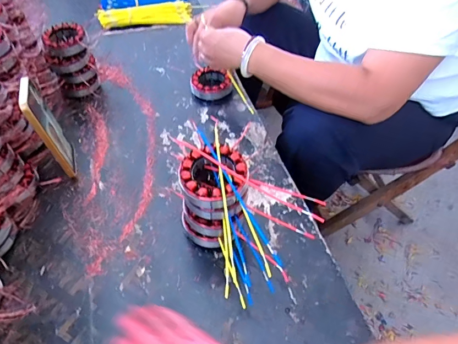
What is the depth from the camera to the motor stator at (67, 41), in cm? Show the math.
Opposite edges: (42, 39), (86, 39)
True size parallel to the image plane ≈ 8.8 cm
Apparent size = 86 - 42 = 44 px
Focal length ≈ 360 px
Depth = focal length · true size / apparent size = 360 · 8.8 / 44 = 72.0 cm
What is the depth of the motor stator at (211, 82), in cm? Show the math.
Opposite edges: (190, 85), (232, 85)
True size parallel to the image plane ≈ 9.0 cm
Apparent size = 232 - 190 = 42 px
Depth = focal length · true size / apparent size = 360 · 9.0 / 42 = 77.1 cm
